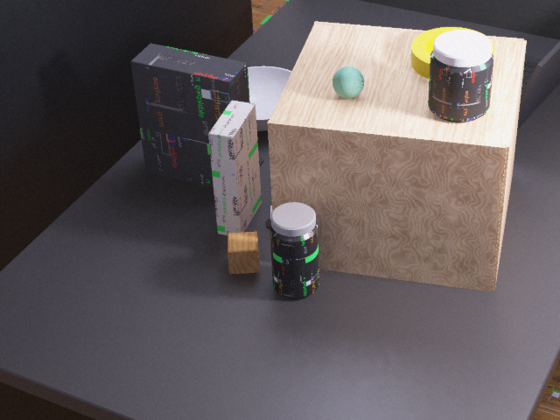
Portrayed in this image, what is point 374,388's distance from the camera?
141.8 centimetres

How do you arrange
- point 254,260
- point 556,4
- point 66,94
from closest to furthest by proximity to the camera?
point 254,260
point 66,94
point 556,4

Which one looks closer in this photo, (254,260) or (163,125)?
(254,260)

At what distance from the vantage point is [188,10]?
2.18 metres

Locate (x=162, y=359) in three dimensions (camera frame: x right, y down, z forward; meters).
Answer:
(-0.154, 0.196, 1.475)

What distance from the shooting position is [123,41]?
6.580ft

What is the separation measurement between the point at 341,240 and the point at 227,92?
10.99 inches

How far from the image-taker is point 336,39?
5.386 feet

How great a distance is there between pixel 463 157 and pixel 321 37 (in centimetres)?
33.6

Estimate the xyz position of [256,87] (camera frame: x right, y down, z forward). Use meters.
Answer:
(-0.041, -0.215, 1.967)

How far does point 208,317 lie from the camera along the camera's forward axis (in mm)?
1535

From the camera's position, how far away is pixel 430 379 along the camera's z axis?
1427 mm

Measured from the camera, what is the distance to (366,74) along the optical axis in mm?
1560

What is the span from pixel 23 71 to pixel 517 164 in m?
0.80

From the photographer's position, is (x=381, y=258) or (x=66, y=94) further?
(x=66, y=94)

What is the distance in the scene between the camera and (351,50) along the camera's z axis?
5.301 feet

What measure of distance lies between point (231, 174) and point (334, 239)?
17.5cm
